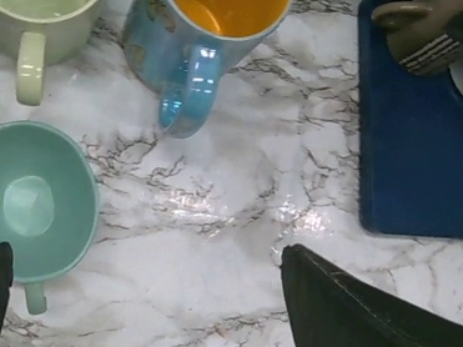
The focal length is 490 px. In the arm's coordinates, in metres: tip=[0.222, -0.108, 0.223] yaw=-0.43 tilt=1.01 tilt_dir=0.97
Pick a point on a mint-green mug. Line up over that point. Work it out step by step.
Mint-green mug: at (20, 186)
Where the gripper would land: (90, 255)
Offset right in the image ≈ -0.044 m
Offset up in the image ≈ 0.048 m
Image right, in the arm's axes = (cos(yaw), sin(yaw)) = (cos(-0.43), sin(-0.43)) = (0.909, -0.417)
Image up, in the arm's axes = (-sin(yaw), cos(yaw)) = (0.417, 0.909)
Move = offset right * image right + offset up * image up = -0.044 * (0.909, -0.417) + 0.048 * (0.417, 0.909) = (-0.020, 0.062) m
Target = tip + move = (0.222, -0.108) + (-0.020, 0.062) = (0.202, -0.046) m
Distance to move = sqrt((-0.020)^2 + 0.062^2) = 0.065 m
Already lined up (within 0.02 m)? 0.065 >= 0.02, so no
